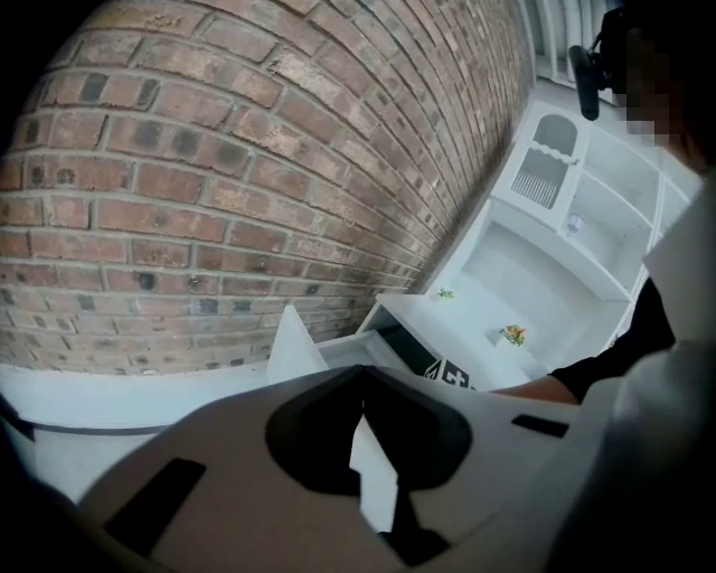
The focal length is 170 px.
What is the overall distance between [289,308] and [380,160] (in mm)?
377

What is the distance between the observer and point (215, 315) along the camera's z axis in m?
0.32

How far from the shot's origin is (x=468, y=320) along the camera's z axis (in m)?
0.80

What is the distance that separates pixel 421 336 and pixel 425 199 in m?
0.45

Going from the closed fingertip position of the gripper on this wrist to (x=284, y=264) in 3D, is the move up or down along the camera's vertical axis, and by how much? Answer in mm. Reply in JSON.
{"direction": "up", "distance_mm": 103}

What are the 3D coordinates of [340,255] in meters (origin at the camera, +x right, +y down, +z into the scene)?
(-0.055, -0.084, 0.458)

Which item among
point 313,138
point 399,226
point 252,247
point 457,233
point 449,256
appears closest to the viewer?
point 313,138

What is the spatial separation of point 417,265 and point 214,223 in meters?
0.79

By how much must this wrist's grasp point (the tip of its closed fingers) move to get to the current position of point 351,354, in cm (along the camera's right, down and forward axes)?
(-3.4, 15.4, 38.1)

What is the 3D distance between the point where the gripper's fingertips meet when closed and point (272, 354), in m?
0.28

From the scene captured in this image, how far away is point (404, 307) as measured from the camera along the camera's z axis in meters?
0.48

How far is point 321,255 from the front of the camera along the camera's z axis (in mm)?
417

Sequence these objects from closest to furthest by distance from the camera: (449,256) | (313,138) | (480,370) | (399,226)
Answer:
(313,138) < (480,370) < (399,226) < (449,256)

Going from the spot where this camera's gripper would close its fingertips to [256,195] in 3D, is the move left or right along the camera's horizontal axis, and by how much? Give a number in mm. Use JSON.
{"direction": "left", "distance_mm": 187}

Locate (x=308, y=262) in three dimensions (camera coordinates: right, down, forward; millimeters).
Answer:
(-129, -59, 405)

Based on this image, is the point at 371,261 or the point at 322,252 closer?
the point at 322,252

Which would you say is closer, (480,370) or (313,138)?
(313,138)

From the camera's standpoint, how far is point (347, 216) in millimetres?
390

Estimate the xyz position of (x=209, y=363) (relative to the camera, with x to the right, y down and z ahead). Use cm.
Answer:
(-44.2, 22.7, 37.3)

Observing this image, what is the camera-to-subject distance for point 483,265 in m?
0.77

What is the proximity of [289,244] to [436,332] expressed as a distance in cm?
43.9

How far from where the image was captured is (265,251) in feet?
1.04

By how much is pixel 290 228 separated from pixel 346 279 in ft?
0.83

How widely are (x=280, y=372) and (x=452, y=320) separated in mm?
634

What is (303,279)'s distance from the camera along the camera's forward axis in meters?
0.43

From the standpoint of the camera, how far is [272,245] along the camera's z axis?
320 mm

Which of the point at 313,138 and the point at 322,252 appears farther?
the point at 322,252
